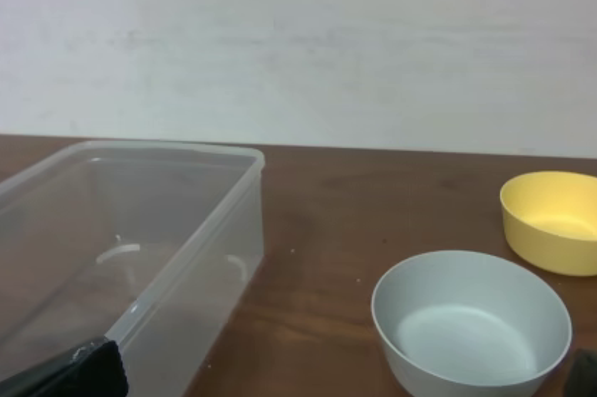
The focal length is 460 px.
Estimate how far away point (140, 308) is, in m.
0.222
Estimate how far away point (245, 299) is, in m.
0.370
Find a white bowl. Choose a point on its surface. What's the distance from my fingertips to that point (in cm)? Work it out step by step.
Where the fingertips would meet: pixel (336, 382), depth ≈ 9.5 cm
White bowl: pixel (470, 315), depth ≈ 34.5 cm
Ahead = object depth - fingertip depth = 34.5 - 9.5 = 25.0 cm
Right of the fingertips ≈ 10.0 cm
Down from the fingertips ≈ 4.2 cm
Straight-line distance = sqrt(ahead^2 + right^2 + down^2) = sqrt(25.0^2 + 10.0^2 + 4.2^2) = 27.3 cm
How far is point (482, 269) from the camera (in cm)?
33.5
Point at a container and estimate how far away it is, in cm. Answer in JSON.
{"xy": [108, 249], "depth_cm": 43.1}
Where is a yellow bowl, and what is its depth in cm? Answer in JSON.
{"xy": [577, 219], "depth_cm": 44.2}
